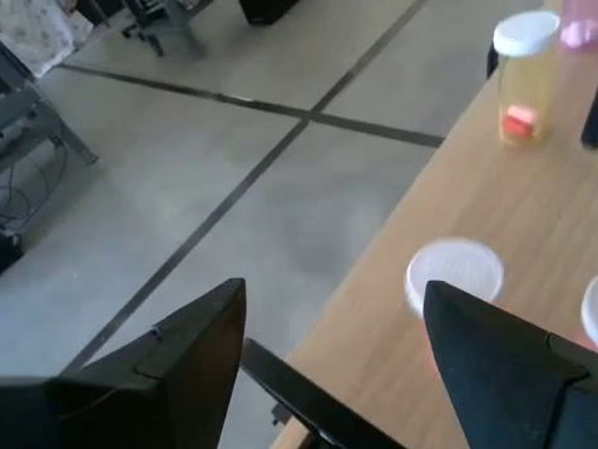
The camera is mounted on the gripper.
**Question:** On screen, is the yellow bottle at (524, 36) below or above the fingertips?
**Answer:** In the image, the yellow bottle at (524, 36) is above the fingertips.

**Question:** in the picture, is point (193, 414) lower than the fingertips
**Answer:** Yes.

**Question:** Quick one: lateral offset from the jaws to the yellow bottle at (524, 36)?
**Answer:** Close to 88 mm right.

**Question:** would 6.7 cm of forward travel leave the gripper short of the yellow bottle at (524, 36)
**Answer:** Yes

